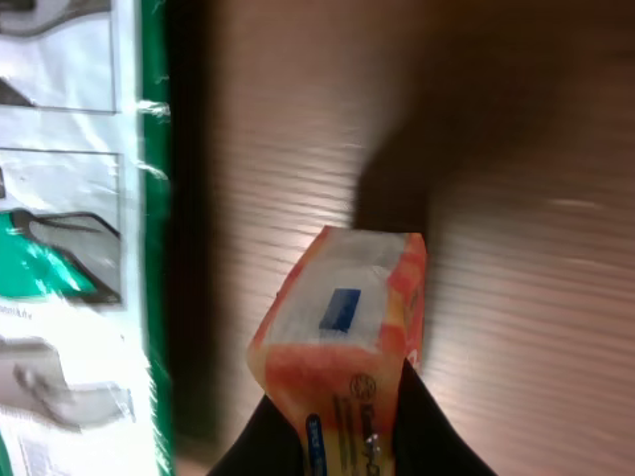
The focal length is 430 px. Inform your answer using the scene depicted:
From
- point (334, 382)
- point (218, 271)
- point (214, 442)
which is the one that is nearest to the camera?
point (334, 382)

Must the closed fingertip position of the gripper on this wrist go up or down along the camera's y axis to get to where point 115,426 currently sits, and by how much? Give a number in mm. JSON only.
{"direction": "down", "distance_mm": 20}

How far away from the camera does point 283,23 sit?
112 mm

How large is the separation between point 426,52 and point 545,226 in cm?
5.6

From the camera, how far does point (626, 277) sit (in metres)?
0.112

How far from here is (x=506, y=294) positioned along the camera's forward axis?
0.123 m

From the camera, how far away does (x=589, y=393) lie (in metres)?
0.127

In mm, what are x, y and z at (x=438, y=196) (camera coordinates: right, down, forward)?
(34, -12, 118)

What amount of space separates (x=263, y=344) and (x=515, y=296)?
0.267 ft

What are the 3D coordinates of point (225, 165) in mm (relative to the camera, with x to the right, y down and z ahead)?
(-28, -22, 132)

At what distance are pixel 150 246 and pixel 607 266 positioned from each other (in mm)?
121

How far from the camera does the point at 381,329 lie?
0.077m

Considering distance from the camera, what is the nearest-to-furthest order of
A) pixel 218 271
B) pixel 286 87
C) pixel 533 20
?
pixel 533 20 → pixel 286 87 → pixel 218 271

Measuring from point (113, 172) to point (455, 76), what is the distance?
0.282 ft

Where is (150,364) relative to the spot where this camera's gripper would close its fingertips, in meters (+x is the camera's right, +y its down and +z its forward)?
(-0.049, 0.000, 0.023)

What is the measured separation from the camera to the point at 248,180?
13.2 centimetres

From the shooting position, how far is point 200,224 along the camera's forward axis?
14.2 centimetres

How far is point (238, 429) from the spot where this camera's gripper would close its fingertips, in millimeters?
96

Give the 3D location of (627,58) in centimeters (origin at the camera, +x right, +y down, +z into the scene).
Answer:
(7.1, -4.1, 9.4)

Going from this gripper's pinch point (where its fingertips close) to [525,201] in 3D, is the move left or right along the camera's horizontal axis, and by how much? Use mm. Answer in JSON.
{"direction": "right", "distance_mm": 52}

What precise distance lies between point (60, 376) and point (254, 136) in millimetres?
86

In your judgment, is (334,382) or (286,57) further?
(286,57)

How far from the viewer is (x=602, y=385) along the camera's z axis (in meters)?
0.125

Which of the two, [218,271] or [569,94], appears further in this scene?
[218,271]

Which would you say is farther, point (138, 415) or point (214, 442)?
point (214, 442)

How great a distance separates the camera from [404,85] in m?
0.110

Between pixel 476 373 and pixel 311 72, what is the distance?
104 millimetres
